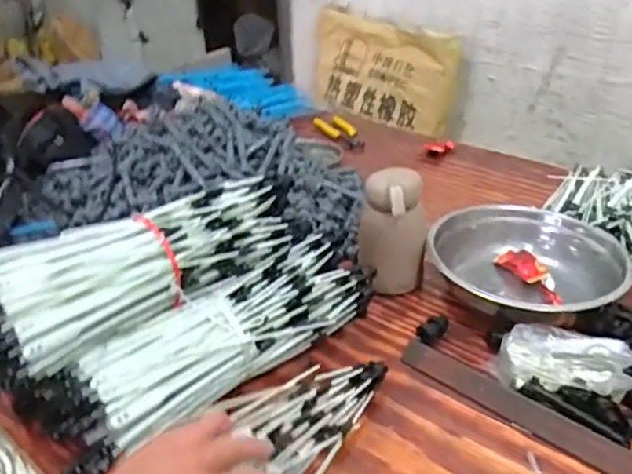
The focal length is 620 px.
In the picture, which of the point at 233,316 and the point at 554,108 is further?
the point at 554,108

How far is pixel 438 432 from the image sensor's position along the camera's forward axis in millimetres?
574

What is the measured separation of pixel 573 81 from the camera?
196.7 centimetres

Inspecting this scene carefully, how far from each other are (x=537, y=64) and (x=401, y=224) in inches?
59.84

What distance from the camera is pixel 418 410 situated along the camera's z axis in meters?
0.595

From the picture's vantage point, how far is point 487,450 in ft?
1.829

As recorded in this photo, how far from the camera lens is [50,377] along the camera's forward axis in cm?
51.8

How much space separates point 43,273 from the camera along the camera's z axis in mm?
516

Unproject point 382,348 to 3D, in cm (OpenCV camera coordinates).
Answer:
(7.5, 12.5, 69.3)

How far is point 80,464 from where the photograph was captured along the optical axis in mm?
525

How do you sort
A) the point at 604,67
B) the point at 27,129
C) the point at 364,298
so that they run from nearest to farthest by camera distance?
the point at 364,298, the point at 27,129, the point at 604,67

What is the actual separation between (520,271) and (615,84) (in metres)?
1.369

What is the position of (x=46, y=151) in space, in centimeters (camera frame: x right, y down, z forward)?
(-46.9, -14.8, 106.1)

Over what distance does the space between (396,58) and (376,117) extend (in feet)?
0.856

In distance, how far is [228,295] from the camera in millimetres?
593

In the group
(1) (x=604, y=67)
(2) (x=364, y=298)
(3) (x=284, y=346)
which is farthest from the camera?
(1) (x=604, y=67)

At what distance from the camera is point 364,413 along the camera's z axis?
591 millimetres

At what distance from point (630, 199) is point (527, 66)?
1231 millimetres

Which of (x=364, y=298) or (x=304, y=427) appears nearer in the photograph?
(x=304, y=427)

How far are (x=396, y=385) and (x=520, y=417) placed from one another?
165 millimetres

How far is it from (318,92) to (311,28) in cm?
27.2

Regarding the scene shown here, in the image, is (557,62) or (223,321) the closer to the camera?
(223,321)

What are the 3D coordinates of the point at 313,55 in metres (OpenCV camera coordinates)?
(-0.011, -0.795, 2.696)
